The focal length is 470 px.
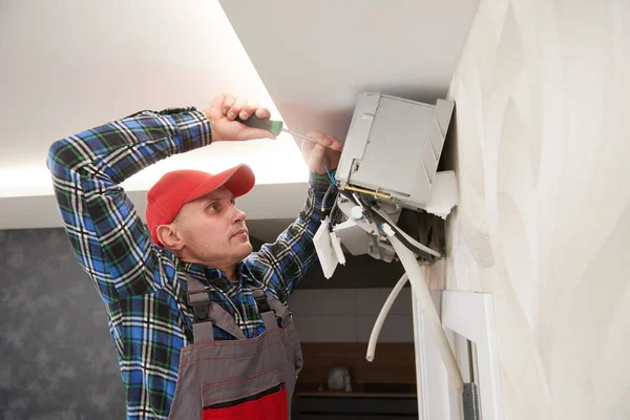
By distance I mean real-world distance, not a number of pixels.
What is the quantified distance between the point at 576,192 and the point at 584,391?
0.14 metres

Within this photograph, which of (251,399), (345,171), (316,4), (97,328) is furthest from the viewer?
(97,328)

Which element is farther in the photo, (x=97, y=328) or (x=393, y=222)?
(x=97, y=328)

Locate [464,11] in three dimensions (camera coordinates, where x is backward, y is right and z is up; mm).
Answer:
(-732, 231, 308)

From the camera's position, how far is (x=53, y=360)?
301 cm

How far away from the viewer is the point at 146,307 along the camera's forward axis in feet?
3.73

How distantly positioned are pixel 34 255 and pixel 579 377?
351 cm

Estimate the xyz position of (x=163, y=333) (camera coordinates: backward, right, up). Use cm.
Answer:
(-114, -37, -30)

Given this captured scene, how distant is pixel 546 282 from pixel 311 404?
3.25 meters

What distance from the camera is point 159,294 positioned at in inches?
45.7

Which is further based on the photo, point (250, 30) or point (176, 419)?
point (176, 419)

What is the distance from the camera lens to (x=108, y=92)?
169 centimetres

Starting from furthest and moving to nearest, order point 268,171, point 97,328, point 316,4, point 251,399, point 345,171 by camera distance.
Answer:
point 97,328 → point 268,171 → point 251,399 → point 345,171 → point 316,4

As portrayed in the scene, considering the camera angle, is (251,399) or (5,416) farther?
(5,416)

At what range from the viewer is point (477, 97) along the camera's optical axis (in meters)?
0.72

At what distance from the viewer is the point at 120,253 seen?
1.08 meters

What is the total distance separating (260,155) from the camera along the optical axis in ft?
7.81

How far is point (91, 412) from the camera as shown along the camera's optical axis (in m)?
2.90

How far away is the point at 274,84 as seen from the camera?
1.05 metres

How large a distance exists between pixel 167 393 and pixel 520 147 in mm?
985

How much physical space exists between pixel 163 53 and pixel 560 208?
1325mm

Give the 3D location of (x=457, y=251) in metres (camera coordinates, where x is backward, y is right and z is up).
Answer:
(-0.91, 0.27, -0.08)

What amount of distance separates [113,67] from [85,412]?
2.33m
